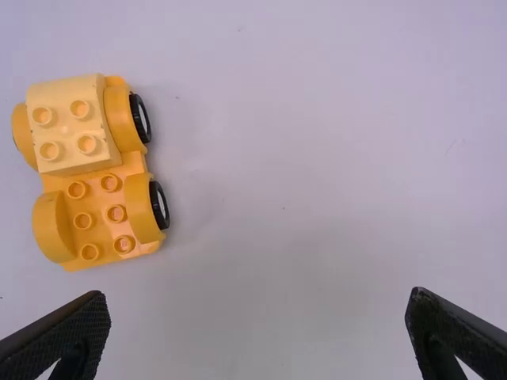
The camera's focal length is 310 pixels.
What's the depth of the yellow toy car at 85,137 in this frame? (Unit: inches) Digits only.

5.5

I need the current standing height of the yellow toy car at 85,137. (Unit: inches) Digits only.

1.6

